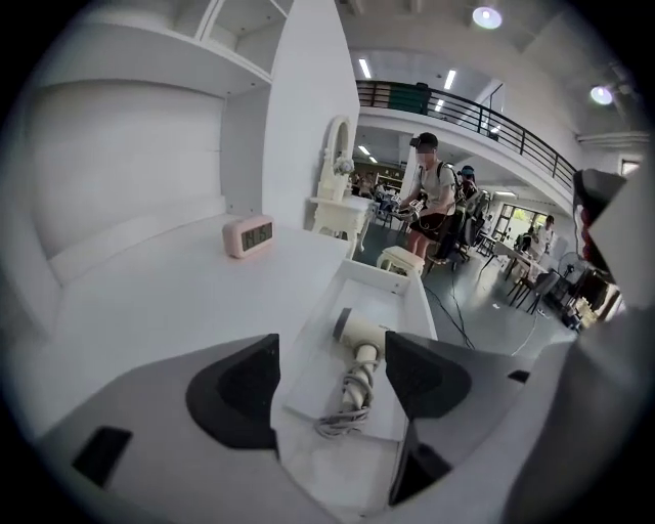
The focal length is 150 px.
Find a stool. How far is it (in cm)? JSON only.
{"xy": [394, 257], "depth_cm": 137.3}
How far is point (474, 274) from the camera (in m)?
2.310
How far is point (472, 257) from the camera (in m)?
2.980
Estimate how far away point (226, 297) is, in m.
0.226
